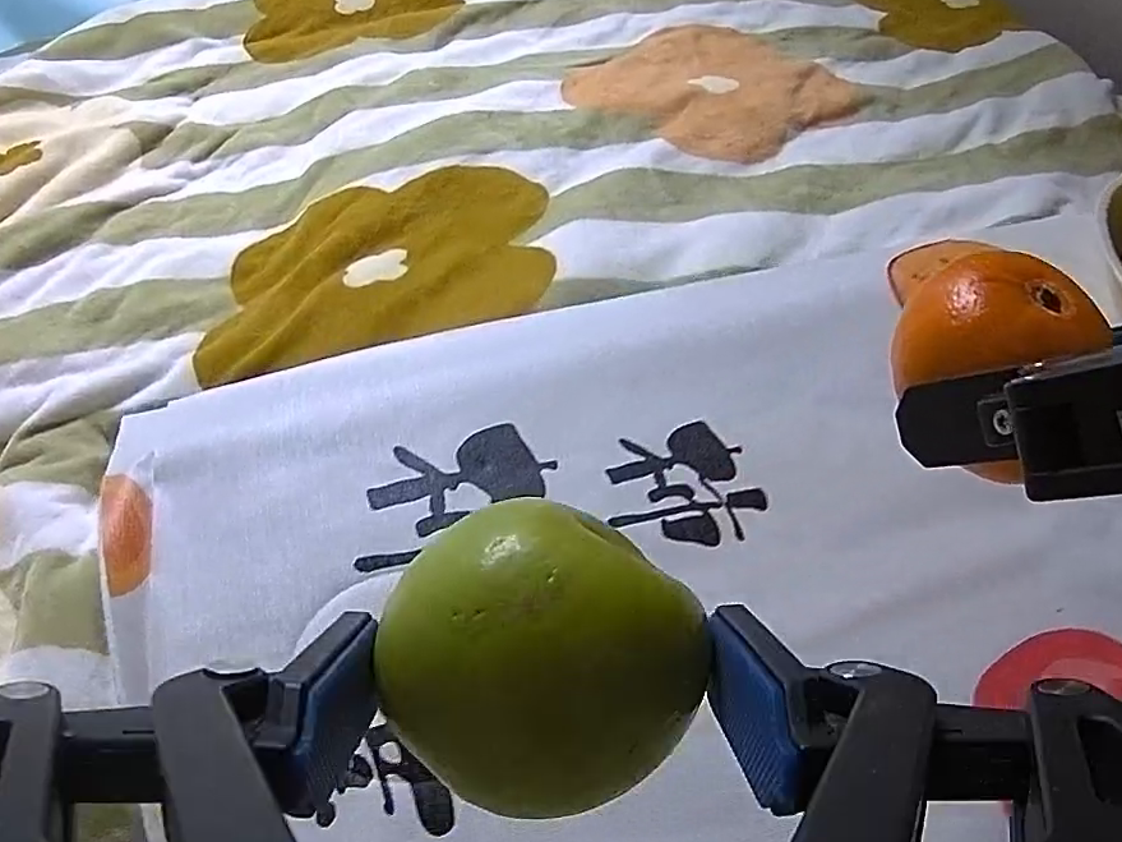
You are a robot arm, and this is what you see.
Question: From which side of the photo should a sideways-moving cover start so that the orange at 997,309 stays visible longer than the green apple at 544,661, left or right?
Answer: left

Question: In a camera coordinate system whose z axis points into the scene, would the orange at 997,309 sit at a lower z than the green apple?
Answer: no

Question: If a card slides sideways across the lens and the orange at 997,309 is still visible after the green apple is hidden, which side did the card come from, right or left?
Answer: left

